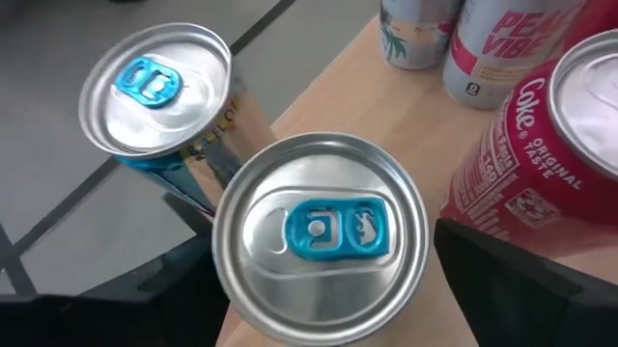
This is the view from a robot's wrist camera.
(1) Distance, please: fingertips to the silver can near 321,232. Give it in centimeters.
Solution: 3.2 cm.
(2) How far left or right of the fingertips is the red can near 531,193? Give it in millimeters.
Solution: Right 64 mm.
